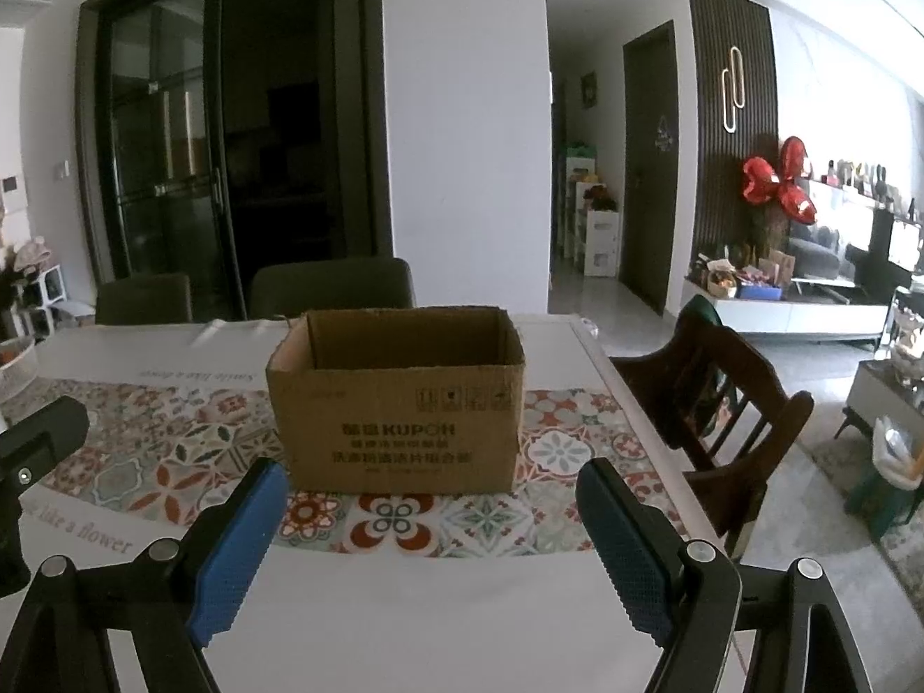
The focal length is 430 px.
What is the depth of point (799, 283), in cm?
206.2
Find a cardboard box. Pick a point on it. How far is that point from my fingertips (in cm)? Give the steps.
Where the fingertips would meet: pixel (436, 459), depth ≈ 12.9 cm
Cardboard box: pixel (384, 400), depth ≈ 37.1 cm
Ahead = object depth − fingertip depth = 37.1 − 12.9 = 24.2 cm
Right of the fingertips ≈ -4.2 cm
Down from the fingertips ≈ 1.5 cm
Distance = √(ahead² + right² + down²) = √(24.2² + (-4.2)² + 1.5²) = 24.6 cm
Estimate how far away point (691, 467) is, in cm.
62.3
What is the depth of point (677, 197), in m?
2.382
